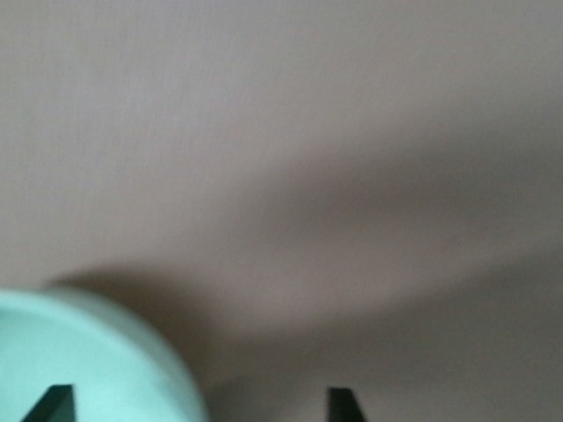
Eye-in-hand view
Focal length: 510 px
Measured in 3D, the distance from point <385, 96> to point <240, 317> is 10.3cm.
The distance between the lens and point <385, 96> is 19.2cm.
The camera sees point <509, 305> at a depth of 20.1cm.
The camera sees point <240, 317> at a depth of 20.8cm.
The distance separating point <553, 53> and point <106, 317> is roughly 19.1cm.
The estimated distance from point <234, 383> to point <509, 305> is 11.3cm.
